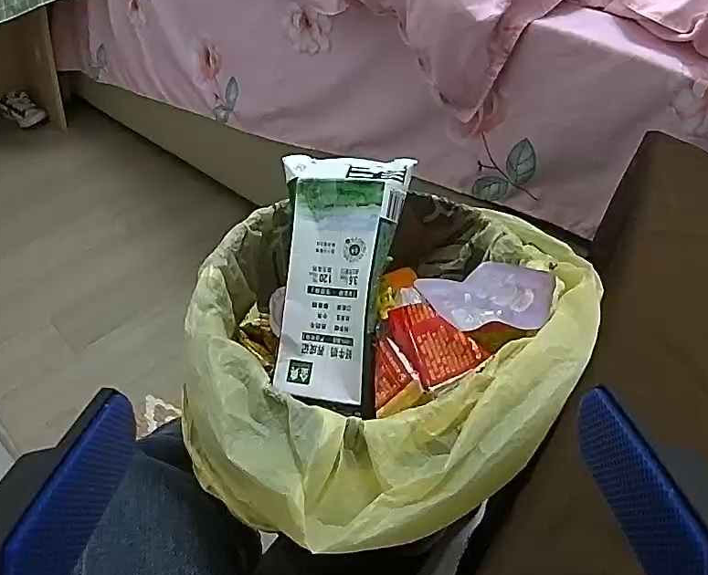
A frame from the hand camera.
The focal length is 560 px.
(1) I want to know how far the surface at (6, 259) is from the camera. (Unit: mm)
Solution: The surface at (6, 259) sits about 1078 millimeters away.
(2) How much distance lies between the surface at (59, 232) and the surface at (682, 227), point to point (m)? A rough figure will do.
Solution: Around 1.22 meters, point to point.
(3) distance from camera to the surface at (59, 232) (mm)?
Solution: Around 1156 millimeters.
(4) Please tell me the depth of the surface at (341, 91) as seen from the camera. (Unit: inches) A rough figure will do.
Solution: The camera is 33 inches from the surface at (341, 91).
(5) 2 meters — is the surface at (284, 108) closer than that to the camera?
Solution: yep
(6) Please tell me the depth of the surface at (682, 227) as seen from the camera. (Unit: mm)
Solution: Looks like 371 millimeters.
